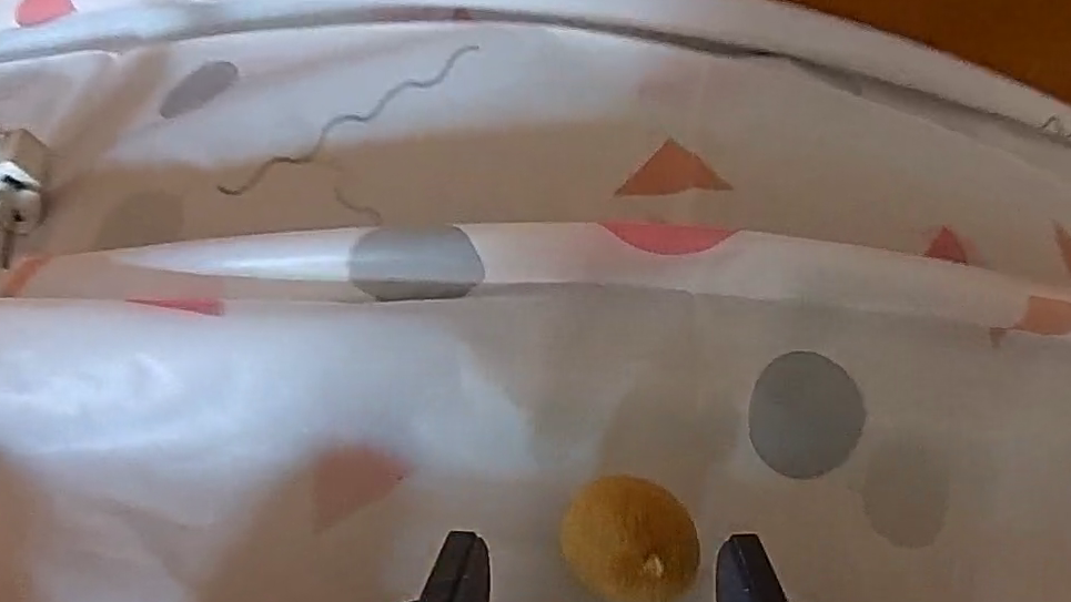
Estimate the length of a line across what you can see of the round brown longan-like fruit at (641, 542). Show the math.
Physical size ≈ 2.7 cm
Edge pixels: (561, 542), (698, 542)
Apparent size = 698 - 561 = 137 px
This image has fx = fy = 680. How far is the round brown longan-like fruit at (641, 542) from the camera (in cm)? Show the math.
Distance = focal length * physical size / apparent size = 680 * 2.7 / 137 = 13.4 cm
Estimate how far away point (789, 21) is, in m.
0.207
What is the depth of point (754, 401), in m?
0.157
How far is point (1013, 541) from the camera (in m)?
0.159
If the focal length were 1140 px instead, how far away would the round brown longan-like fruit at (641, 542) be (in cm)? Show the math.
Distance = focal length * physical size / apparent size = 1140 * 2.7 / 137 = 22.5 cm
